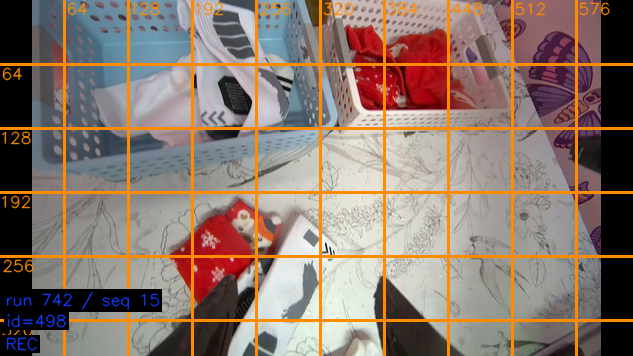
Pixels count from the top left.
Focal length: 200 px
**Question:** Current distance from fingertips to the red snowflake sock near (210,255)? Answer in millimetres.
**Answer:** 185 mm

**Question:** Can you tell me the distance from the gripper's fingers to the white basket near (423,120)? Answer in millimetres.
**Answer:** 310 mm

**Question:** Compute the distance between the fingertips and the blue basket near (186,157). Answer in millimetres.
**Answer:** 197 mm

